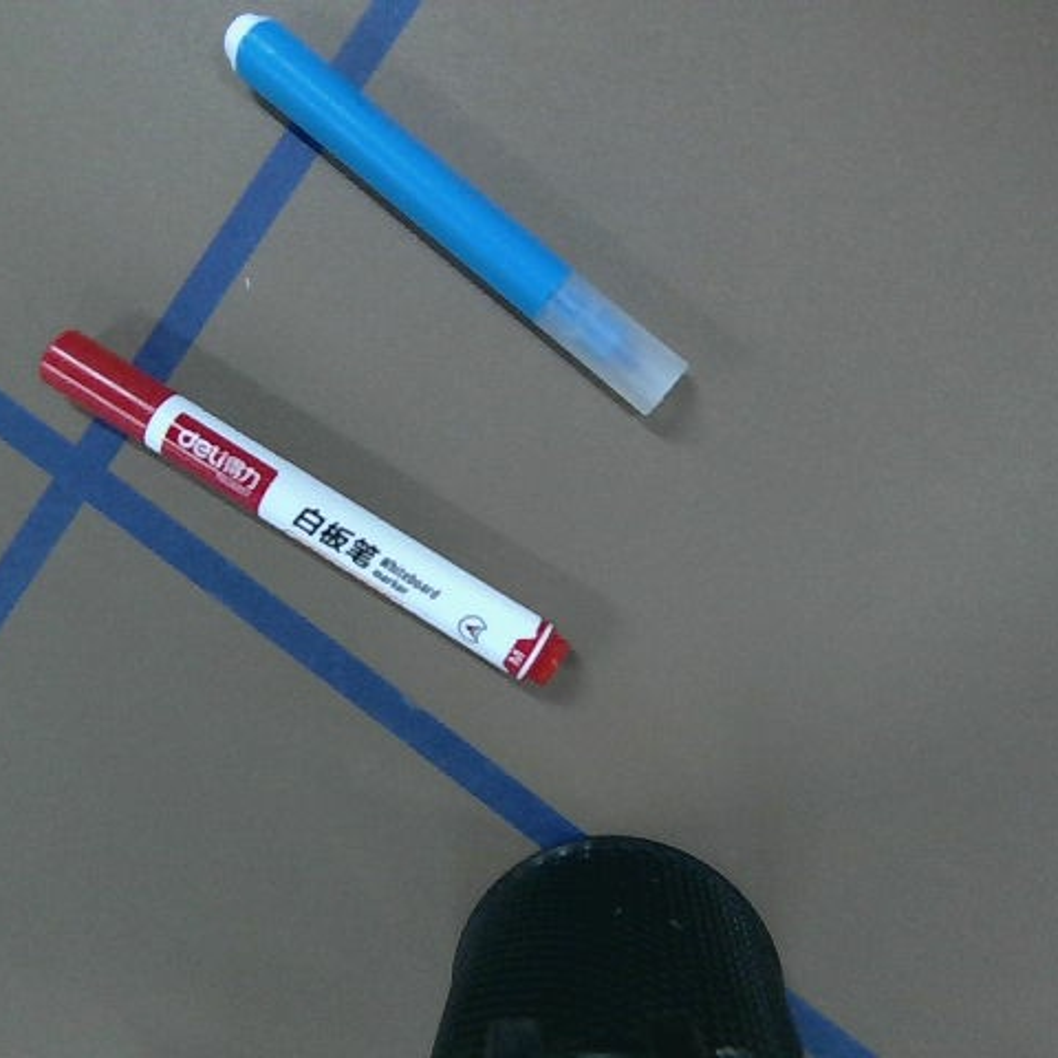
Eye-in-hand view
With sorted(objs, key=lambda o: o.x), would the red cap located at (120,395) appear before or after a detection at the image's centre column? Before
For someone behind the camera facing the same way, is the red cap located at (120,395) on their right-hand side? No
